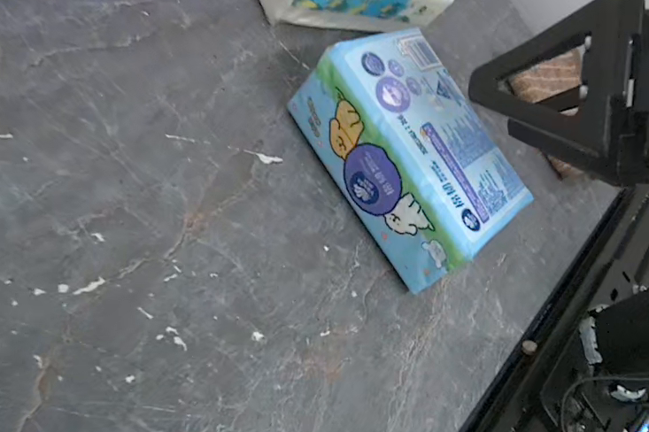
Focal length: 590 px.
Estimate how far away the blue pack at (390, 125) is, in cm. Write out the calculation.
True size: about 13.4 cm
Endpoints: (336, 45), (477, 252)
Apparent size = sqrt((477 - 336)^2 + (252 - 45)^2) = 250 px
Depth = focal length * true size / apparent size = 590 * 13.4 / 250 = 31.6 cm
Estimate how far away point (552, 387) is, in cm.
40.5
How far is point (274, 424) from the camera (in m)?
0.28
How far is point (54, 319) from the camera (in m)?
0.24
